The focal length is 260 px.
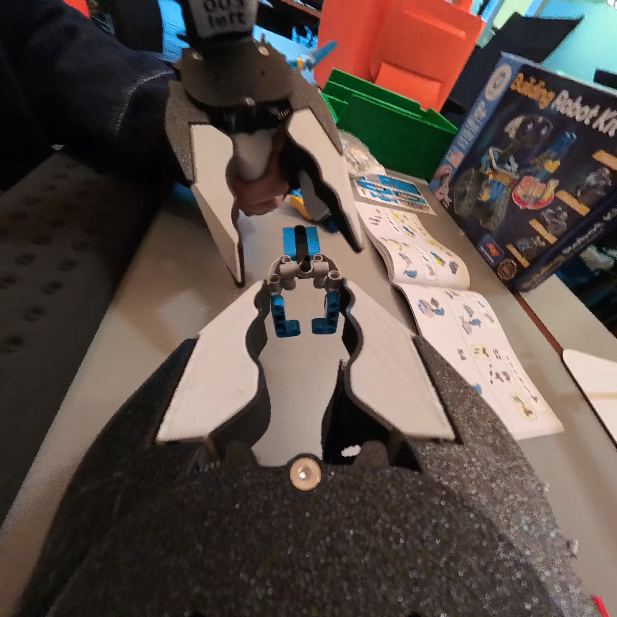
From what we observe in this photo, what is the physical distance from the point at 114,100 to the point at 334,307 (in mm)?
270

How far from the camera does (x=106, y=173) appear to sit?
0.832 feet

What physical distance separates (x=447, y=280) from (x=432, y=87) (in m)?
0.638

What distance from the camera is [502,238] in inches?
16.30

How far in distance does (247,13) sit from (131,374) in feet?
0.777

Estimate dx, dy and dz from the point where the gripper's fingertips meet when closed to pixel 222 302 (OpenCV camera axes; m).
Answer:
(-0.075, 0.010, 0.076)

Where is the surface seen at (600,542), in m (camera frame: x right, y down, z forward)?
(0.221, 0.178, 0.196)

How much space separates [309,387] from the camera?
0.670 feet

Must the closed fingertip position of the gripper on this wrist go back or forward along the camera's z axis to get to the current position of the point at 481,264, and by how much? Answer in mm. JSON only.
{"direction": "forward", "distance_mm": 278}

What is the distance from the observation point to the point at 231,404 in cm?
6.9

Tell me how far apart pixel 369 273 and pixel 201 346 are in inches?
10.43

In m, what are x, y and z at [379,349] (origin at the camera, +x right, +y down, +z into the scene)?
(0.024, 0.014, 0.087)

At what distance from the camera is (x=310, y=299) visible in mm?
264

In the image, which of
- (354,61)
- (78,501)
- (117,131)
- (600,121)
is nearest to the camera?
(78,501)

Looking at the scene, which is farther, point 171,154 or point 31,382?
point 171,154

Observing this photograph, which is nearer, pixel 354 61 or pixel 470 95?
pixel 354 61

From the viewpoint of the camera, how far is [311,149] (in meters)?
0.171

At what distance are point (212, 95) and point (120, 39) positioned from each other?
3.607 ft

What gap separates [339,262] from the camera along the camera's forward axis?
0.317 metres

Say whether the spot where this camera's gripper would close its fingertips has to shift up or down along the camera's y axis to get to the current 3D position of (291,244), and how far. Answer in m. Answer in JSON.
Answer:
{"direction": "up", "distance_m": 0.026}

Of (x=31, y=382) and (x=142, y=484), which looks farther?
(x=31, y=382)

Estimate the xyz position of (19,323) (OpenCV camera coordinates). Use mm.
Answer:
(-169, 9, 151)

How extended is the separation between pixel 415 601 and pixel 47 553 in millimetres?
61

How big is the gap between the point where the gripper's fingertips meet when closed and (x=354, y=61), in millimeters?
752

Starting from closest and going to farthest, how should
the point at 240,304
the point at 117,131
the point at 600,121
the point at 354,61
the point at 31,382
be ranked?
1. the point at 240,304
2. the point at 31,382
3. the point at 117,131
4. the point at 600,121
5. the point at 354,61

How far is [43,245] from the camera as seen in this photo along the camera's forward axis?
18.6 cm

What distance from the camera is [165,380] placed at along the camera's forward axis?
0.250 ft
